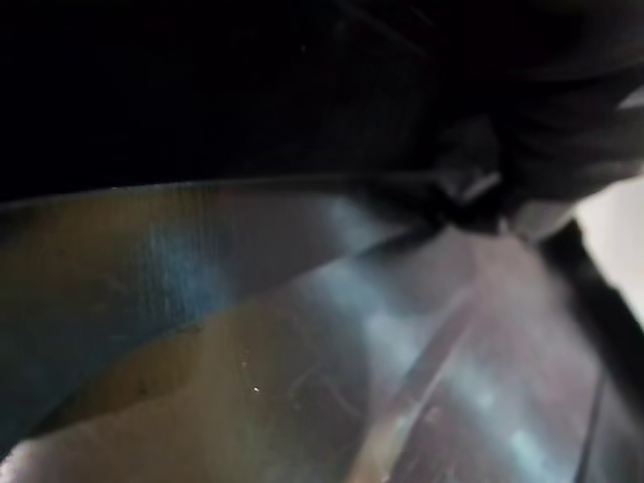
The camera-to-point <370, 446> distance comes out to 79mm.
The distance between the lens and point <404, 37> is 63mm.
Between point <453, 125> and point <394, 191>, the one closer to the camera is point <453, 125>.
